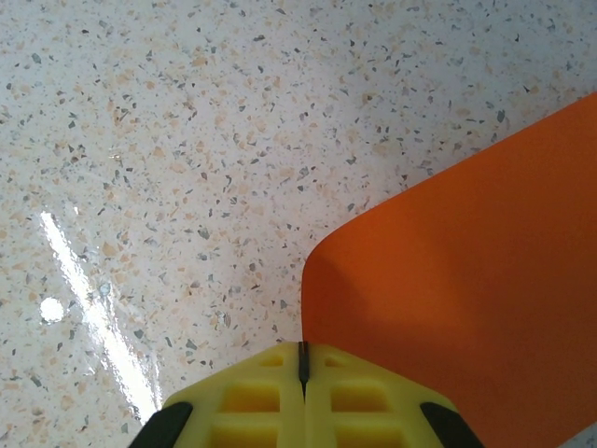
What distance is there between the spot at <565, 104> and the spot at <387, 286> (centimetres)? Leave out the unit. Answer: 10.1
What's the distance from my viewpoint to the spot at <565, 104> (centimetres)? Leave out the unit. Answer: 14.1
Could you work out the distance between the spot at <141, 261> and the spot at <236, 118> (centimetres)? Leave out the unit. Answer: 6.1
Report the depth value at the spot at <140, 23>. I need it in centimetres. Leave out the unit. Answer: 13.8
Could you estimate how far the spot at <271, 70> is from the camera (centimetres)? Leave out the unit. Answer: 13.7
